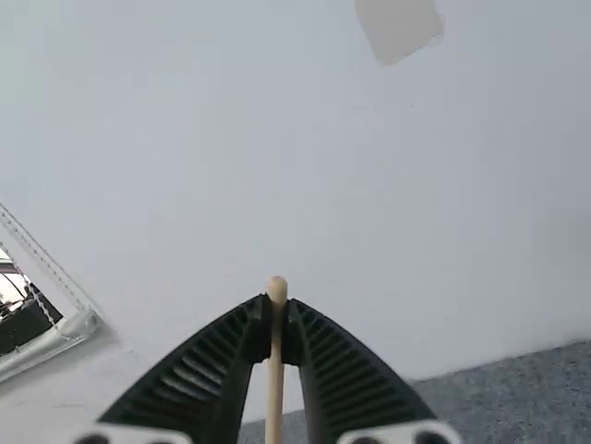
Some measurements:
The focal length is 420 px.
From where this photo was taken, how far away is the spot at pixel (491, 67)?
about 31.6 cm
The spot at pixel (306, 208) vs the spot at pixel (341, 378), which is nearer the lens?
the spot at pixel (341, 378)
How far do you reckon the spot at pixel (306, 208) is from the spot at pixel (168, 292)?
about 21.4 cm
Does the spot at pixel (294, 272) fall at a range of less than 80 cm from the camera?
yes
